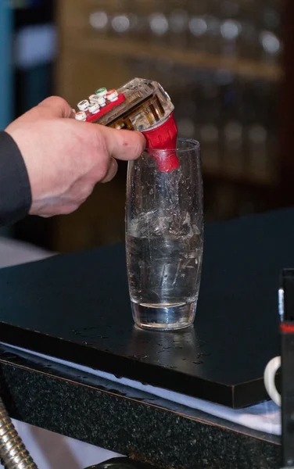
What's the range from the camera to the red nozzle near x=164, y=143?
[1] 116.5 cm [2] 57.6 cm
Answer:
[1] 116.5 cm
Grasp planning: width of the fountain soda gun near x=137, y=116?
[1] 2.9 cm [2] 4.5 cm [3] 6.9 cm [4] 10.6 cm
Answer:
[2] 4.5 cm
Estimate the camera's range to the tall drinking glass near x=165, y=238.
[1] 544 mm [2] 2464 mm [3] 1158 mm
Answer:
[3] 1158 mm
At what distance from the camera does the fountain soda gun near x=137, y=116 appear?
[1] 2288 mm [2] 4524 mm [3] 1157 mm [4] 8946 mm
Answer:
[3] 1157 mm
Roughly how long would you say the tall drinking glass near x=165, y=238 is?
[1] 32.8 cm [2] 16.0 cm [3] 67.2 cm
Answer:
[2] 16.0 cm
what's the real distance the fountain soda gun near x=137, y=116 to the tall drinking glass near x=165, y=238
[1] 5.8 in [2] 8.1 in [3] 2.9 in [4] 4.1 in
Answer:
[4] 4.1 in
